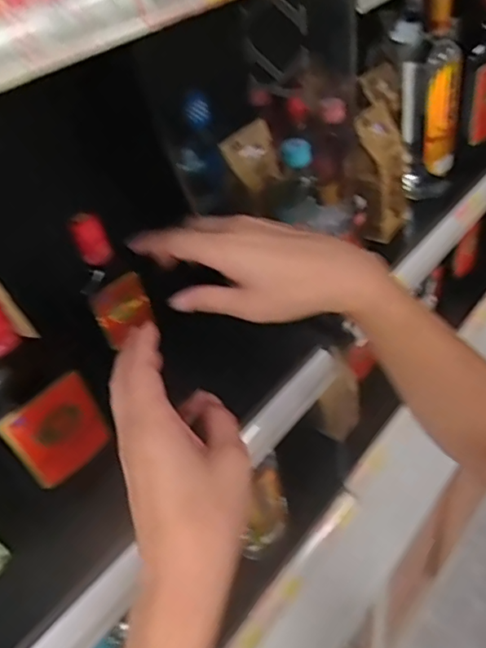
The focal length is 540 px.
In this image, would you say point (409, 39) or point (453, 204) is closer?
point (409, 39)

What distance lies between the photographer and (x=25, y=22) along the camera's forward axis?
21.0 cm

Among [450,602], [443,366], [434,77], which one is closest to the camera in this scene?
[443,366]

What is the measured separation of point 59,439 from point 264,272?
201 mm

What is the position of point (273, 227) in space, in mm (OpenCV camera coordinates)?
(21, -66, 367)

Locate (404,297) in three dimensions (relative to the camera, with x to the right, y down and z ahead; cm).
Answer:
(11.4, -1.9, 37.3)

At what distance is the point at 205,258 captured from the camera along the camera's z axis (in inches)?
14.31

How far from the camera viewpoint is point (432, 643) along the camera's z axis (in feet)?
4.055

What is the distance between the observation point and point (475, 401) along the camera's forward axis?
0.395m

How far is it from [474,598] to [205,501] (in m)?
1.277

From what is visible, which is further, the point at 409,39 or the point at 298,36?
the point at 409,39

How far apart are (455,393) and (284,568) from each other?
16.02 inches

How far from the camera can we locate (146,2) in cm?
24.1

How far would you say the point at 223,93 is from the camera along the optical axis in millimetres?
593

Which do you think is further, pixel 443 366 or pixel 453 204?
pixel 453 204

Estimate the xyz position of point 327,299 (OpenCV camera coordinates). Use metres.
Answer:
(0.055, -0.016, 0.348)

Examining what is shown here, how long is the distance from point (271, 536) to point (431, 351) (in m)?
0.375

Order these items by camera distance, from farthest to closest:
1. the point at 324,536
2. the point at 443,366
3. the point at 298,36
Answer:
the point at 324,536 > the point at 443,366 > the point at 298,36

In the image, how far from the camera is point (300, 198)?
557 millimetres

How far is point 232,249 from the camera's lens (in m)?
0.354

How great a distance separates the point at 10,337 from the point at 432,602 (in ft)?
4.220

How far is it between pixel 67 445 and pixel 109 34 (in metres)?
0.291

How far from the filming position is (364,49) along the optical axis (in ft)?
2.537
